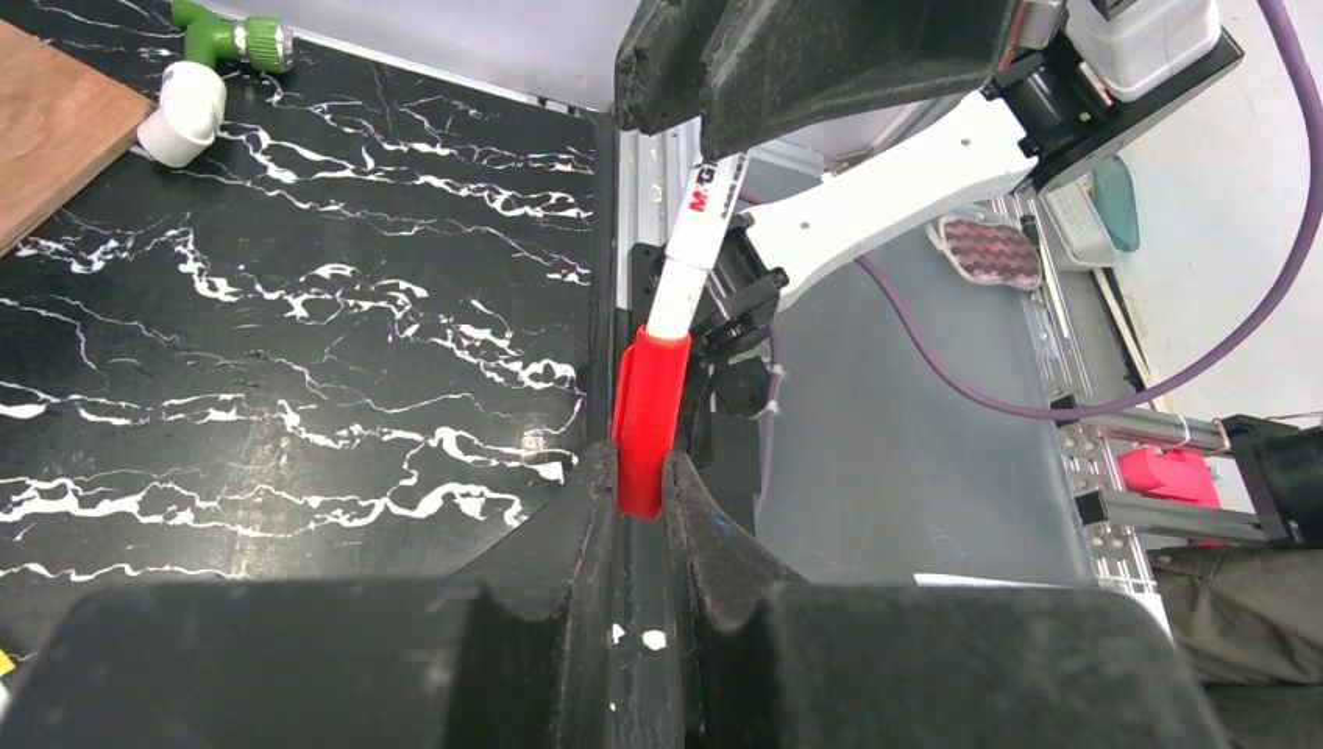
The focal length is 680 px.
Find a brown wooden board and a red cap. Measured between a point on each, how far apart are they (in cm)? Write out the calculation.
Brown wooden board: at (70, 113), depth ≈ 44.7 cm
Red cap: at (654, 362), depth ≈ 13.4 cm
Offset in the image plane ≈ 42.7 cm
Depth offset = 44.7 − 13.4 = 31.3 cm
Distance = √(offset in the image plane² + depth offset²) = √(42.7² + 31.3²) = 52.9 cm
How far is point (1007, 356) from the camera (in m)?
0.745
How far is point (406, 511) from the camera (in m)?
0.440
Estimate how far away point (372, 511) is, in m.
0.431
